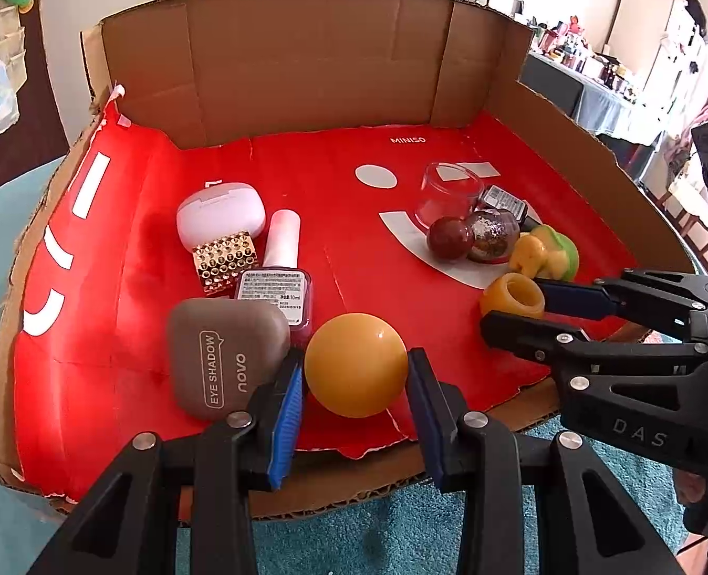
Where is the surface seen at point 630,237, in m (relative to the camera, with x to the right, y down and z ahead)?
(0.204, -0.035, 0.172)

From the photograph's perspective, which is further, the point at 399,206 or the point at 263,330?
the point at 399,206

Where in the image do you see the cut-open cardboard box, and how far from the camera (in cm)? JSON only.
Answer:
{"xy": [305, 61], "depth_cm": 20.6}

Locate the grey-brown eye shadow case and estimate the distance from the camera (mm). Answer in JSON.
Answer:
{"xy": [224, 355], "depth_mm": 106}

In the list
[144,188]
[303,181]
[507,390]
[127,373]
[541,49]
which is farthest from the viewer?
[541,49]

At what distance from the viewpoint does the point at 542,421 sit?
93 mm

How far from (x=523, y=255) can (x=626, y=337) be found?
3.29 inches

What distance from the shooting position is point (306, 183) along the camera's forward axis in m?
0.214

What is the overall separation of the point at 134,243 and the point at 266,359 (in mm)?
111

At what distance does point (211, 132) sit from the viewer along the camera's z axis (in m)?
0.228

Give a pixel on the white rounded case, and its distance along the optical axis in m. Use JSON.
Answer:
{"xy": [218, 216], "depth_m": 0.155}

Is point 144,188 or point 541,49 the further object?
point 541,49

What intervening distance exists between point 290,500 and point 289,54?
0.880 ft

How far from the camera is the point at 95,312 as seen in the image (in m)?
0.116

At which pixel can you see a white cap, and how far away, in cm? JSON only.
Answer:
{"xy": [283, 239], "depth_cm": 15.9}

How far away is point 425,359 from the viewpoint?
0.357 feet

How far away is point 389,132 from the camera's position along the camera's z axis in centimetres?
27.3

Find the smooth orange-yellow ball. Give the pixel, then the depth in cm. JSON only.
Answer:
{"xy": [356, 364], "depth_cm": 10.5}

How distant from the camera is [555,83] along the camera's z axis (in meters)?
0.844

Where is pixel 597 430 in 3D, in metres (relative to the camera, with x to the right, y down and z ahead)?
(0.075, 0.045, 0.071)

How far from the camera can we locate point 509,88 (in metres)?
0.244

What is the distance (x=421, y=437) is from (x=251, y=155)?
0.227 metres

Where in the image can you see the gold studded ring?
(226, 261)
